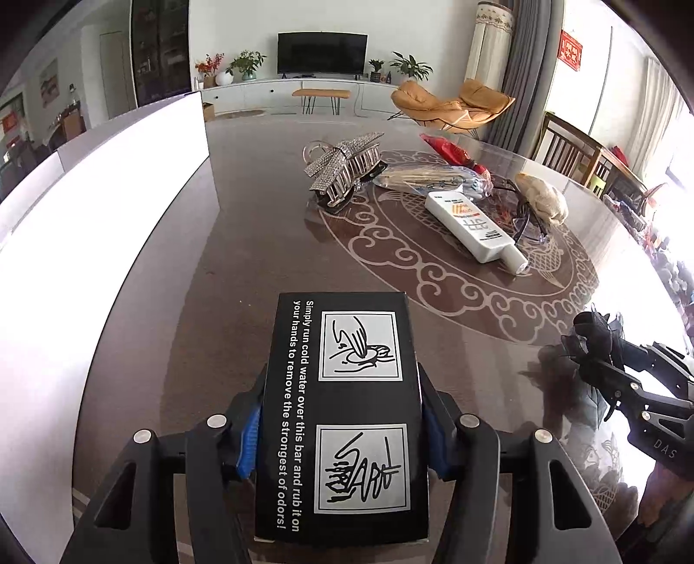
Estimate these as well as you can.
From where the camera stands, is pixel (475, 316) or pixel (304, 94) closer? Tell me briefly.
pixel (475, 316)
I need to know: is pixel (217, 111) nearer the camera than pixel (526, 130) is? True or false?
False
What depth would a depth sensor at the camera report for pixel (158, 191)? In meters, please. Tell me briefly.
Approximately 0.20 m.
How far is pixel (387, 99) from me, looking through this camera? In meters, please. Tell me briefly.
About 2.13 m from the camera.
i need the depth for pixel (227, 331)
In meters, please. Tell me briefly.
0.15 m from the camera.
I'd like to know the distance between pixel (304, 94) and pixel (158, 191). In meters, please. Tell me briefly.
approx 2.28 m
How far is pixel (387, 99) to pixel (227, 331)? In meters, please. Tell me briefly.
approx 2.92 m
